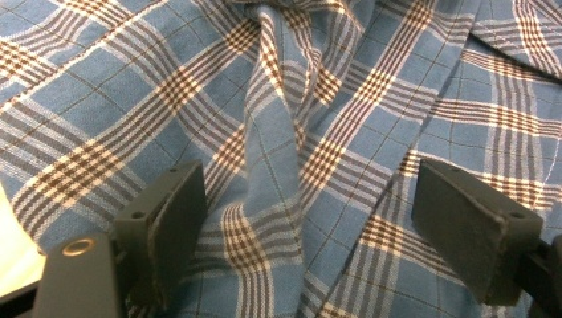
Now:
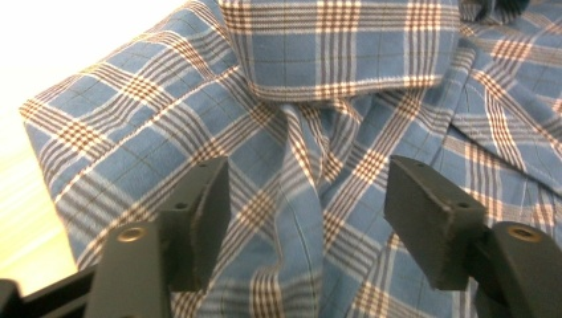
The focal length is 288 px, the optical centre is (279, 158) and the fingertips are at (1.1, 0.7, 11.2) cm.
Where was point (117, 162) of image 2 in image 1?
[63, 90]
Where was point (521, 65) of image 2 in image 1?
out of view
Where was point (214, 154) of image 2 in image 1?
[184, 86]
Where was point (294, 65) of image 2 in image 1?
out of view
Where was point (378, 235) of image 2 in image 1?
[388, 161]
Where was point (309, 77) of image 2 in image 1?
out of view
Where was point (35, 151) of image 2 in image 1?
out of view
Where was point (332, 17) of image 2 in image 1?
out of view
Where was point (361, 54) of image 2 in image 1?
out of view
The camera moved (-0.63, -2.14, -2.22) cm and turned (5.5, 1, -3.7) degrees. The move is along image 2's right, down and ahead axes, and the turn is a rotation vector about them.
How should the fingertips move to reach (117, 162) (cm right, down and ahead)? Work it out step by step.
Match in image 1: (63, 90)
Lens distortion: small
Corrected for the turn = (63, 90) rotated by (-5.5, -1, 3.7) degrees = (63, 104)
Shift in y = 104 − 162 = -58 px
Pixels from centre = 104 − 158 = -54 px
Depth = (focal length × move down − pixels from centre × move ahead) / shift = (288 × (-2.14) − (-54) × (-2.22)) / (-58) = (-616.32 − 119.88) / (-58) = -736.2 / (-58) = 12.7 cm
Right of the camera = (x − centre x) × depth / focal length = (117 − 279) × 12.7 / 288 = -7.1 cm
Down from the camera = (y − centre y) × depth / focal length = (162 − 158) × 12.7 / 288 = 0.2 cm
Offset = (right, down, depth) − fingertips = (-7.1, 0.2, 12.7) − (1.1, 0.7, 11.2) = (-8.2, -0.5, 1.5) cm
Would closing now pinch that exact spot? no
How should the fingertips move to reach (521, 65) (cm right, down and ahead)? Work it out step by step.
Match in image 1: out of view, so can't triangulate
Depth by eye ≈ 19.2 cm
Right of the camera ≈ 16.3 cm
Down from the camera ≈ -6.3 cm
Offset = (right, down, depth) − fingertips = (16.3, -6.3, 19.2) − (1.1, 0.7, 11.2) = (15.2, -7.0, 8.0) cm
Would closing now pinch that exact spot? no
